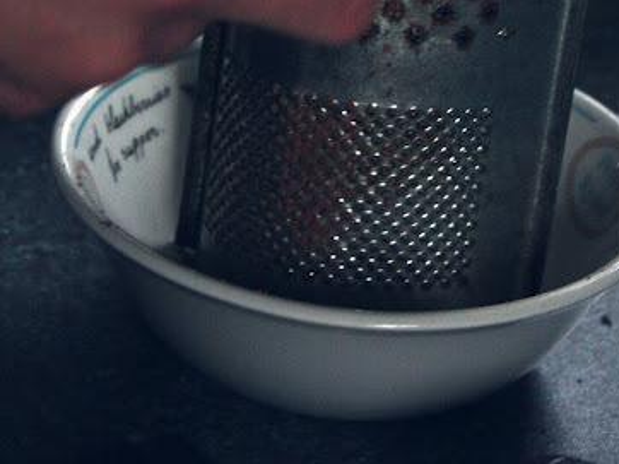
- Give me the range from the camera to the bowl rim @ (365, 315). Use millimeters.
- Close to 630 millimeters.
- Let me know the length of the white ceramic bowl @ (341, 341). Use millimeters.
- Best guess, 146 millimeters.
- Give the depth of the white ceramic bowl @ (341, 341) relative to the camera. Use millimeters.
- It's 636 millimeters away.
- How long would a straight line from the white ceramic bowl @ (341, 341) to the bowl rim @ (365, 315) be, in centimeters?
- About 1.2 centimeters apart.
